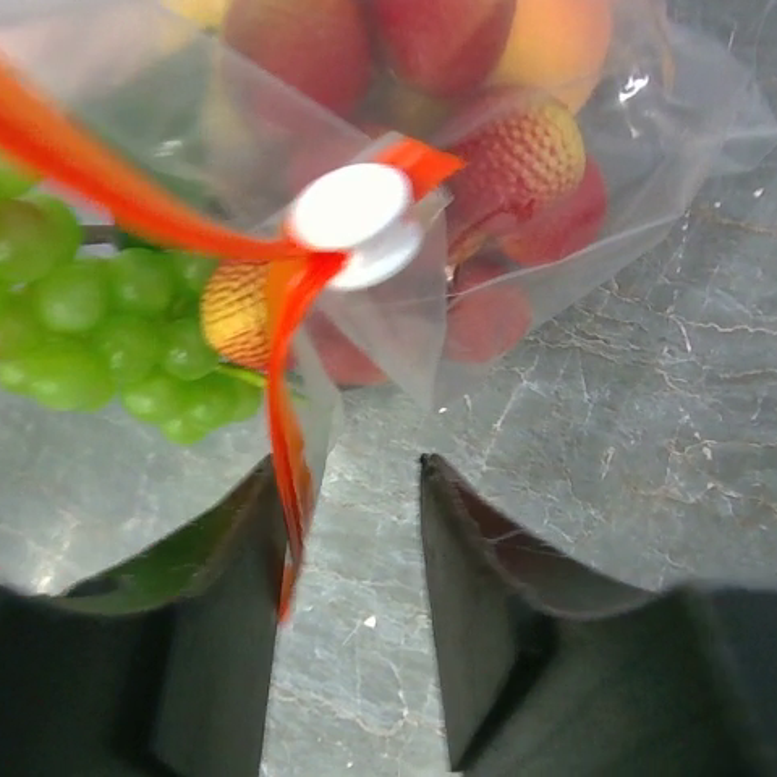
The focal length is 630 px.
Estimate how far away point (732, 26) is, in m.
0.21
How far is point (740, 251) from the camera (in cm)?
21.7
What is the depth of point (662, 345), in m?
0.23
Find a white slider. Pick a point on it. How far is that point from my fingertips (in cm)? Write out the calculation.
Where the fingertips would meet: at (353, 462), depth ≈ 14.9 cm
White slider: at (355, 209), depth ≈ 7.8 cm
Ahead = object depth - fingertip depth = 7.8 - 14.9 = -7.1 cm
Right of the fingertips ≈ 0.1 cm
Down from the fingertips ≈ -3.9 cm
Straight-line distance = sqrt(ahead^2 + right^2 + down^2) = sqrt((-7.1)^2 + 0.1^2 + (-3.9)^2) = 8.1 cm
